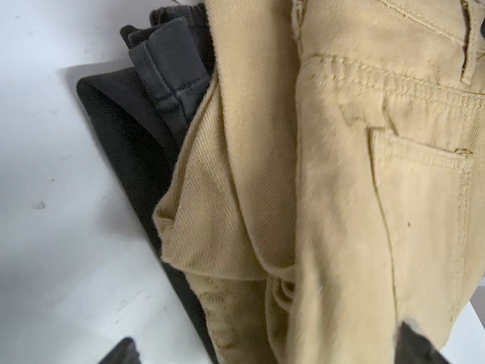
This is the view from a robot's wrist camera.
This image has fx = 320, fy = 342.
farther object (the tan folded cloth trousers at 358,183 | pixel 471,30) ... pixel 471,30
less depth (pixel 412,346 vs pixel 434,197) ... pixel 412,346
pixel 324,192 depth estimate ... 12.9 cm
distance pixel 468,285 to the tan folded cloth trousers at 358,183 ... 13.2 cm
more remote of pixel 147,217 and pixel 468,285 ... pixel 468,285
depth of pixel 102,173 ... 16.2 cm
